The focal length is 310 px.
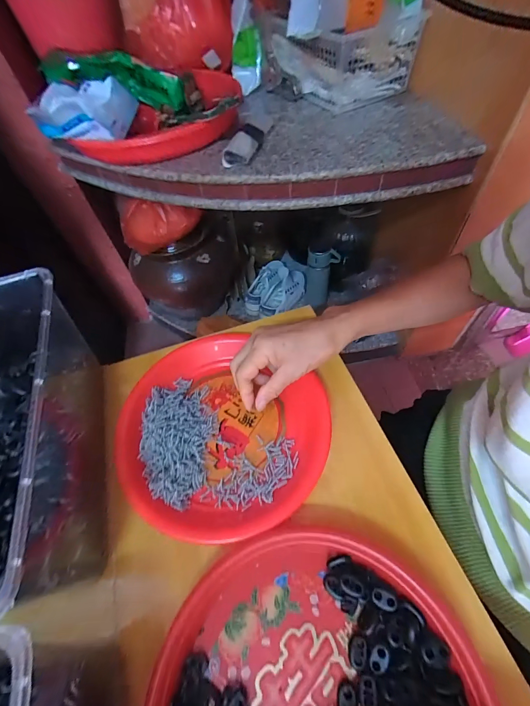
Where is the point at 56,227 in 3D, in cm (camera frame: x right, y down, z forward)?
(-56.4, -33.9, 83.6)

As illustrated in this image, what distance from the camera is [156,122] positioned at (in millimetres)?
576

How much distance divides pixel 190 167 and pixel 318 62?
1.007 feet

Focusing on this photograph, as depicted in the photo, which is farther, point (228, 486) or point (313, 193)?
point (313, 193)

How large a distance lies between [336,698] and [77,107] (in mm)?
733

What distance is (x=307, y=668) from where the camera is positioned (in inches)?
9.51

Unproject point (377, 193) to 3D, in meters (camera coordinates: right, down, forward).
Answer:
(0.192, -0.271, 0.526)

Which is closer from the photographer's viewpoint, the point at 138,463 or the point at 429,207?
the point at 138,463

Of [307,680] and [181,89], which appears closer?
[307,680]

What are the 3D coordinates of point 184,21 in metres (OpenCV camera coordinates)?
(-0.156, -0.644, 0.601)

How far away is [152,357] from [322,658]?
14.34 inches

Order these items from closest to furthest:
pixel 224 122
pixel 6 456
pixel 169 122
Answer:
pixel 6 456 < pixel 224 122 < pixel 169 122

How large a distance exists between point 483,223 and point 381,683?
0.682m

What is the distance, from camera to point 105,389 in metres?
0.410

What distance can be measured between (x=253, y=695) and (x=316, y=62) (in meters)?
0.856

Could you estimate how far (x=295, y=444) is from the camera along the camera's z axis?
336mm

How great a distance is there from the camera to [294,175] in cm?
49.6

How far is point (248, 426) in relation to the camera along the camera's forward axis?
1.158ft

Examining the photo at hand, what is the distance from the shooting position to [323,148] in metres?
0.524

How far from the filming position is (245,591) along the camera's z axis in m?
0.270

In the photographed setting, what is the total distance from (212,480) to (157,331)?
0.949 metres

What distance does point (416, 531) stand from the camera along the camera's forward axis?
0.296 m

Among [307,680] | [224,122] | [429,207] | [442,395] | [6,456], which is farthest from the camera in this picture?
[429,207]
